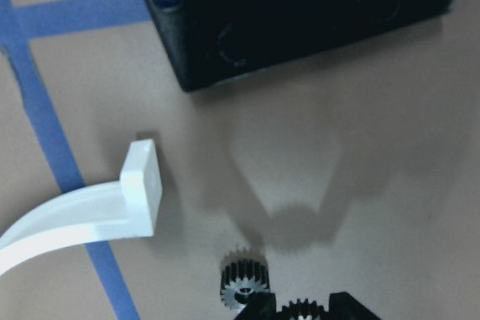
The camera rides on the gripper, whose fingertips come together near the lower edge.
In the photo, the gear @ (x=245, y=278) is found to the left of the gripper.
